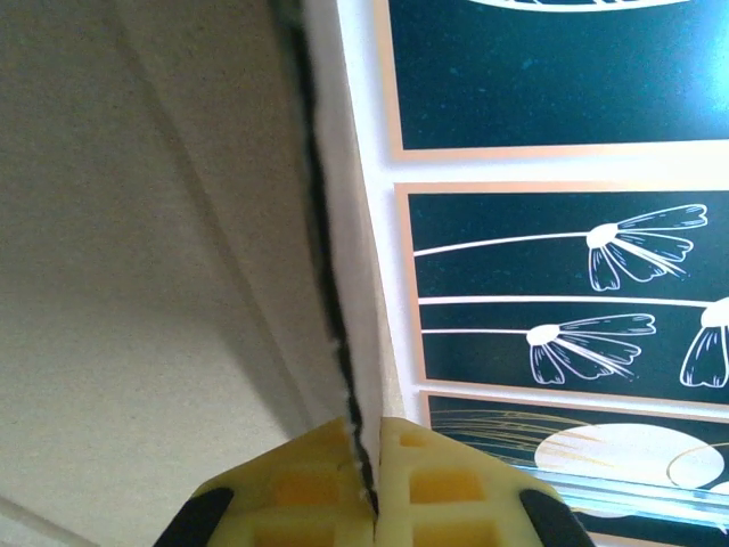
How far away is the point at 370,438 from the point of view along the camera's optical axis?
0.080 m

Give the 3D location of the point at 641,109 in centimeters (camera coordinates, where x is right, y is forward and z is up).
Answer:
(19.1, 30.5, 11.4)

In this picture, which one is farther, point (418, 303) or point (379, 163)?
point (418, 303)

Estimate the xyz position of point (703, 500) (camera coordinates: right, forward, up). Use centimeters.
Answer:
(53.4, 70.0, -35.2)

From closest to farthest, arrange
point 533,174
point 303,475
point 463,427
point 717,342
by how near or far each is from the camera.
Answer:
point 303,475 < point 533,174 < point 717,342 < point 463,427

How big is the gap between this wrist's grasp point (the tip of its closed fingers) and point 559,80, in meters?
0.296

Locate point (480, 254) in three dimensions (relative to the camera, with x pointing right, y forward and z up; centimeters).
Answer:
(11.2, 42.8, 2.0)

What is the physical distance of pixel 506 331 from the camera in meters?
0.504

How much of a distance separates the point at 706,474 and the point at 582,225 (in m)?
0.537

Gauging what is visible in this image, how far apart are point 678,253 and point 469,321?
0.676ft

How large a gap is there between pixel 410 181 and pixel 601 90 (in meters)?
0.152

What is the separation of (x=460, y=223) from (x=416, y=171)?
67 millimetres

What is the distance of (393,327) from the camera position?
53.7cm

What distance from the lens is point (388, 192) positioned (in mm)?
394

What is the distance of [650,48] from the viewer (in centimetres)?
27.7

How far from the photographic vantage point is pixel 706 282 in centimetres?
40.1

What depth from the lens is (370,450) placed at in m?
0.075

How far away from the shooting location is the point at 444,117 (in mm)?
336

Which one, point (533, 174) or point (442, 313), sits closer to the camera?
point (533, 174)

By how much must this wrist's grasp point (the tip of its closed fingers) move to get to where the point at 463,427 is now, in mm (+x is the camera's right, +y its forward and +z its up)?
(154, 602, -201)

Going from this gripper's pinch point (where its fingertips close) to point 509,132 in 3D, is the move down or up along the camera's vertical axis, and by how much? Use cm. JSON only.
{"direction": "up", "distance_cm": 14.1}

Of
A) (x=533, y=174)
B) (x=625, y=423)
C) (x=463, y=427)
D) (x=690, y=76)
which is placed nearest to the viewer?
(x=690, y=76)

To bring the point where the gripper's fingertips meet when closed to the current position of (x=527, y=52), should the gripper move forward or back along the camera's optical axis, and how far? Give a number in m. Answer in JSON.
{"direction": "forward", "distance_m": 0.199}

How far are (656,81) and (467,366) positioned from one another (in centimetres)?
37.4

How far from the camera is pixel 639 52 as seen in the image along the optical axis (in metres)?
0.280

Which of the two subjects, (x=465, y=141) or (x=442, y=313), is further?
(x=442, y=313)

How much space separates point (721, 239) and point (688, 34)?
0.181 metres
